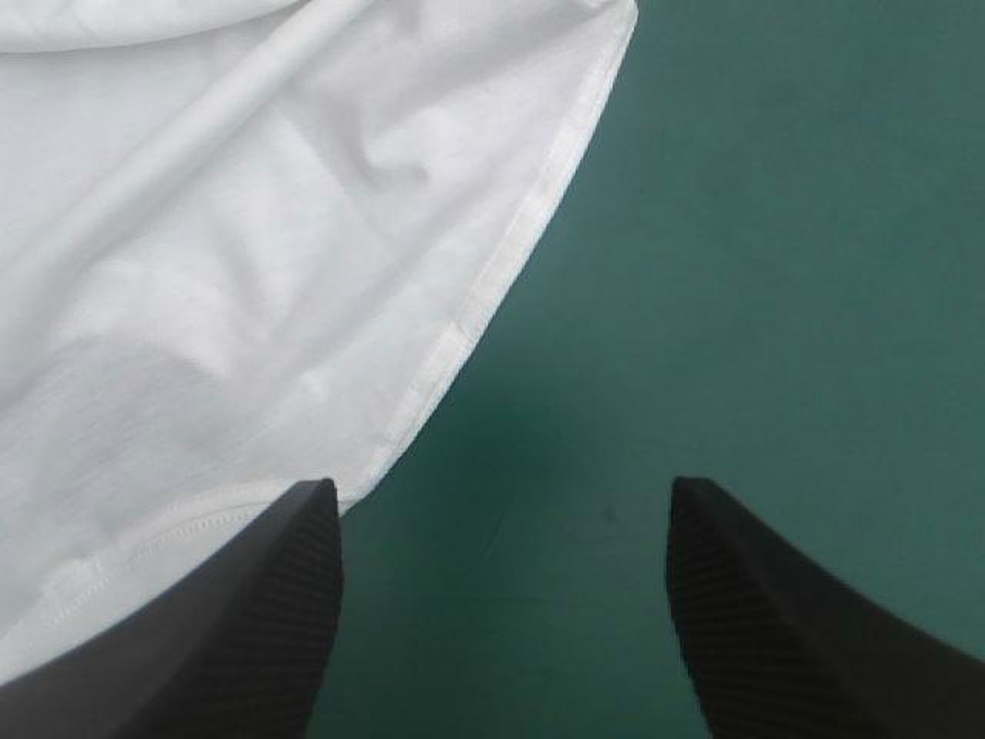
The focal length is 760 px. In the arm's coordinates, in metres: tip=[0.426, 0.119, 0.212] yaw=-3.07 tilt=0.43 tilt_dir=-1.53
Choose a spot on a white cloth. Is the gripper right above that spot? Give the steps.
White cloth: at (274, 207)
Where the gripper would land: (486, 457)
Offset right in the picture ~ -0.069 m
Offset up in the picture ~ 0.078 m
Picture right, in the arm's axes = (cos(yaw), sin(yaw)) = (cos(-3.07), sin(-3.07)) = (-0.997, -0.072)
Picture up, in the arm's axes = (-sin(yaw), cos(yaw)) = (0.072, -0.997)
Move = offset right * picture right + offset up * picture up = -0.069 * (-0.997, -0.072) + 0.078 * (0.072, -0.997) = (0.074, -0.073) m
Goal = tip + move = (0.426, 0.119) + (0.074, -0.073) = (0.500, 0.046) m
Length of the move = sqrt(0.074**2 + (-0.073)**2) = 0.104 m
Lined up (within 0.02 m)? 0.104 >= 0.02, so no
